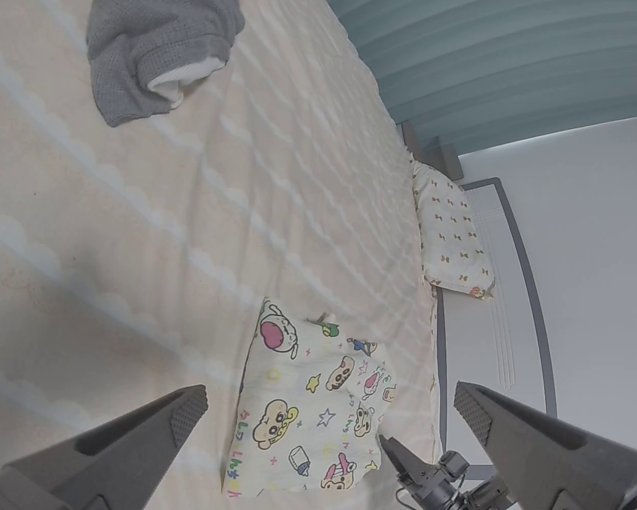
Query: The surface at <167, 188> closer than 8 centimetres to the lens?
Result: no
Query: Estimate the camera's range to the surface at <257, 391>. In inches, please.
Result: approximately 9 inches
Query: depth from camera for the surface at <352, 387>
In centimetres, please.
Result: approximately 33 centimetres
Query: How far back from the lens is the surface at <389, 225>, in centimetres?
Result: approximately 71 centimetres
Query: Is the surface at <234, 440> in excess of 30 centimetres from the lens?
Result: no
